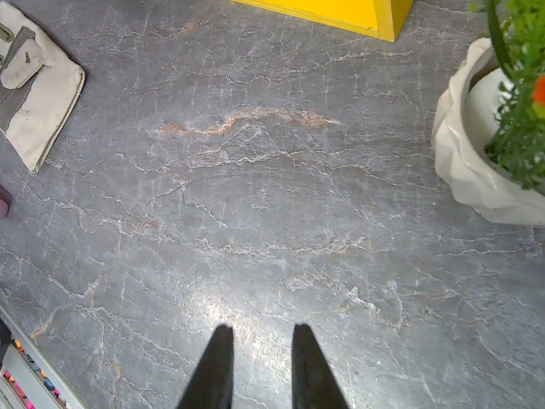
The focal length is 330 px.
In the gripper's forward direction, the gap from the tips to the white pot at (466,125) measures 89 millimeters.
The left-right offset of the white pot at (466,125) with respect to the end effector is 99 millimeters to the right.
